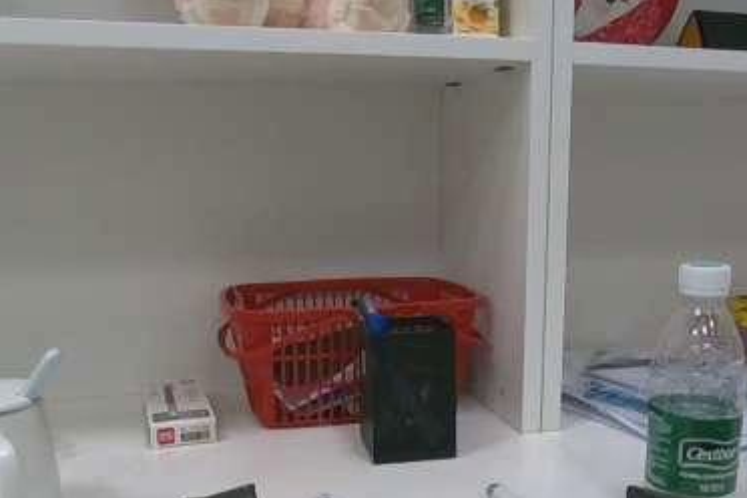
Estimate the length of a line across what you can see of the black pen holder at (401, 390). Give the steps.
Real size ≈ 7.4 cm
Edges: (364, 390), (454, 390)
Apparent size = 454 − 364 = 90 px
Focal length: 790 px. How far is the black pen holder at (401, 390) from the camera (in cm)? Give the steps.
Distance from the camera = focal length × real size ÷ apparent size = 790 × 7.4 ÷ 90 = 65.0 cm
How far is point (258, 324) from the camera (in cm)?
69.2
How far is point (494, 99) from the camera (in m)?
0.73
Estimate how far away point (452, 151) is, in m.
0.85
